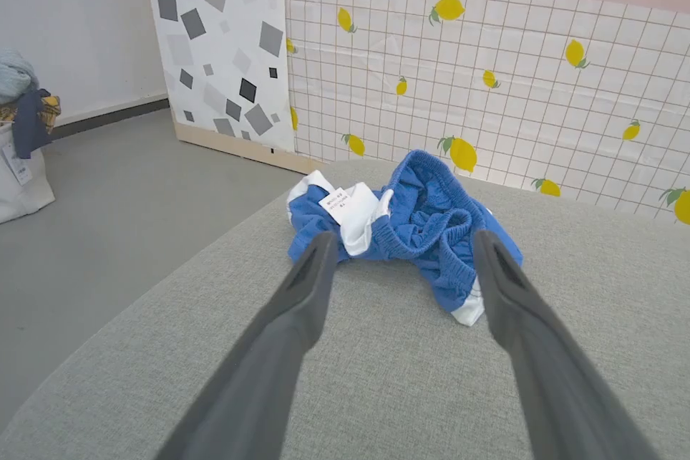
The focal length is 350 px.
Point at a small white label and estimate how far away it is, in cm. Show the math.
Location: (16, 163)
Edges: (5, 145), (27, 181)
Apparent span = √((27 - 5)² + (181 - 145)²) = 42 px
True span ≈ 10.8 cm
Distance = focal length · true span / apparent span = 350 · 10.8 / 42 = 90.0 cm
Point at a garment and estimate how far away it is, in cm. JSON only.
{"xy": [413, 221], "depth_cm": 32.0}
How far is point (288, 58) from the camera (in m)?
1.075
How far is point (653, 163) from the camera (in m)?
0.849
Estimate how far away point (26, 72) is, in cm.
92.6
